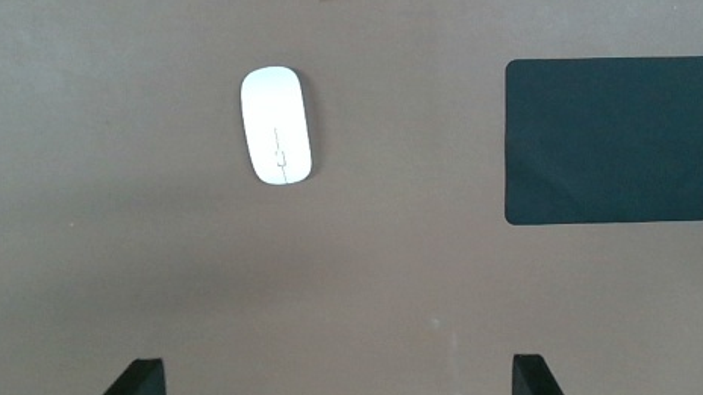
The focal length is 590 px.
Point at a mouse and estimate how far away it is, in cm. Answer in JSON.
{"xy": [278, 124], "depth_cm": 56.1}
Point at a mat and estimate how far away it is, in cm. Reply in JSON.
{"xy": [612, 141], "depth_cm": 57.2}
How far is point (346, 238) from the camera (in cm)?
58.4
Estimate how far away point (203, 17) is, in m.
0.556
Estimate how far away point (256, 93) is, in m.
0.558
